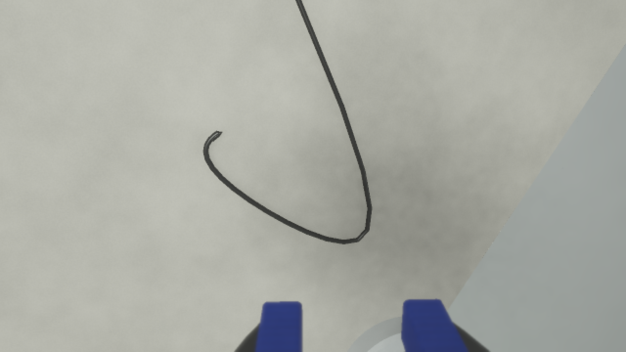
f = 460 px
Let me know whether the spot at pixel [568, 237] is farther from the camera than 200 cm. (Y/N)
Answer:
N.
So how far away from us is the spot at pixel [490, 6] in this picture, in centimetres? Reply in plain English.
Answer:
The distance from the camera to the spot at pixel [490, 6] is 28.1 cm.
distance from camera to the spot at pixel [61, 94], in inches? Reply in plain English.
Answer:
From the viewpoint of this photo, the spot at pixel [61, 94] is 9.5 in away.
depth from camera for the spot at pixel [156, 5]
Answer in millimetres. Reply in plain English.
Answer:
The camera sees the spot at pixel [156, 5] at a depth of 238 mm.
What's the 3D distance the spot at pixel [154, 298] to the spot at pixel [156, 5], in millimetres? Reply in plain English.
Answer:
The spot at pixel [156, 5] lies at a distance from the spot at pixel [154, 298] of about 178 mm.
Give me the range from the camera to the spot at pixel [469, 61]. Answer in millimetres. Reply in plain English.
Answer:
In this image, the depth of the spot at pixel [469, 61] is roughly 290 mm.
